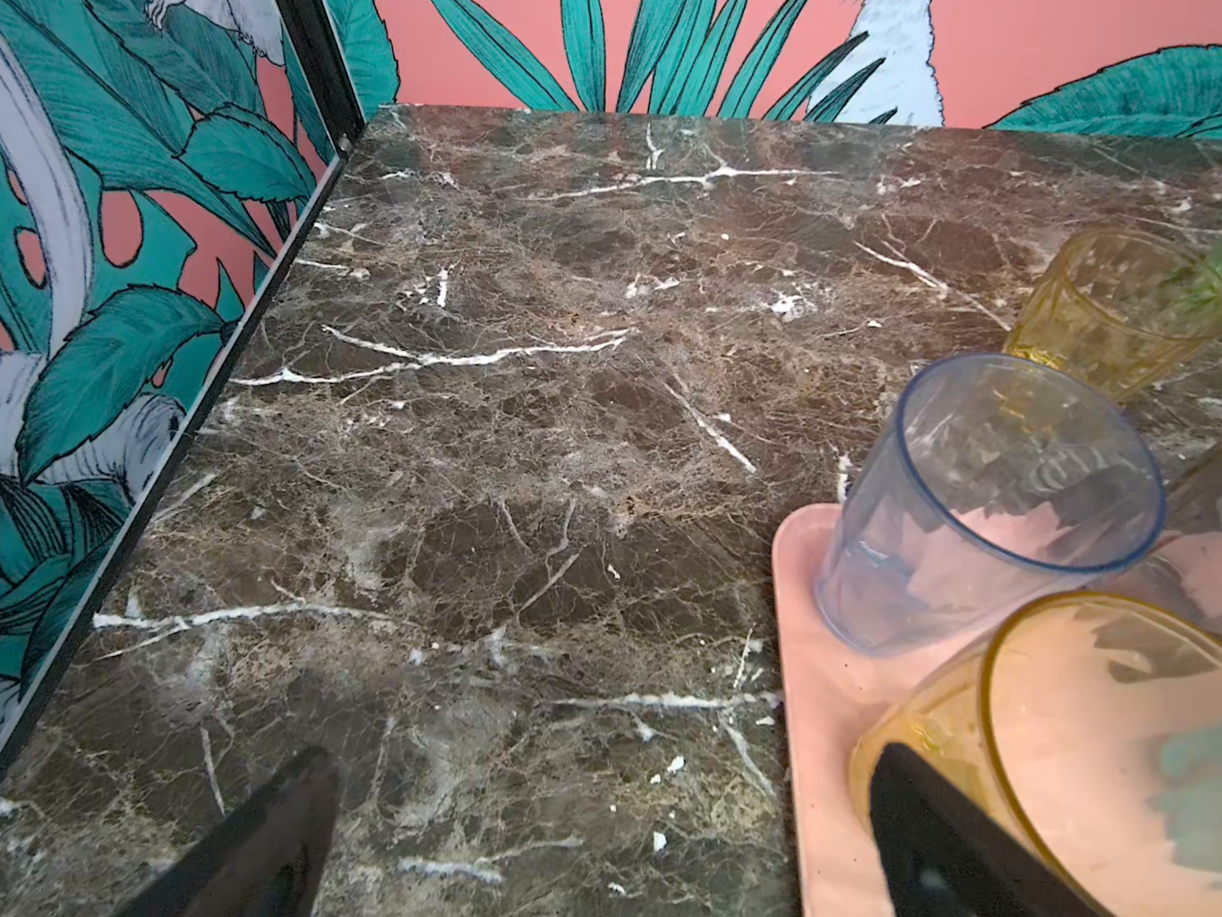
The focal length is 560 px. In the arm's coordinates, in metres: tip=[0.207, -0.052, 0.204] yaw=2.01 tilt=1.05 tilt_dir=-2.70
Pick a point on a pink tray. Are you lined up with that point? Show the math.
Pink tray: pixel (844, 687)
Going straight down, the gripper lands at: (592, 824)
Gap right in the picture ≈ 0.128 m
Gap up in the picture ≈ 0.054 m
Picture right, in the arm's axes = (cos(yaw), sin(yaw)) = (cos(2.01), sin(2.01)) = (-0.425, 0.905)
Picture up, in the arm's axes = (-sin(yaw), cos(yaw)) = (-0.905, -0.425)
Move = gap right · picture right + gap up · picture up = 0.128 · (-0.425, 0.905) + 0.054 · (-0.905, -0.425) = (-0.103, 0.093) m
Target = tip + move = (0.207, -0.052) + (-0.103, 0.093) = (0.104, 0.041) m
Distance to move = √((-0.103)² + 0.093²) = 0.139 m
Lined up (within 0.02 m)? 0.139 ≥ 0.02, so no
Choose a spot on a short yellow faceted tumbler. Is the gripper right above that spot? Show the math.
Short yellow faceted tumbler: pixel (1100, 321)
Going straight down, the gripper lands at: (592, 824)
Gap right in the picture ≈ 0.269 m
Gap up in the picture ≈ 0.204 m
Picture right, in the arm's axes = (cos(yaw), sin(yaw)) = (cos(2.01), sin(2.01)) = (-0.425, 0.905)
Picture up, in the arm's axes = (-sin(yaw), cos(yaw)) = (-0.905, -0.425)
Move = gap right · picture right + gap up · picture up = 0.269 · (-0.425, 0.905) + 0.204 · (-0.905, -0.425) = (-0.299, 0.157) m
Target = tip + move = (0.207, -0.052) + (-0.299, 0.157) = (-0.092, 0.105) m
Distance to move = √((-0.299)² + 0.157²) = 0.338 m
Lined up (within 0.02 m)? 0.338 ≥ 0.02, so no
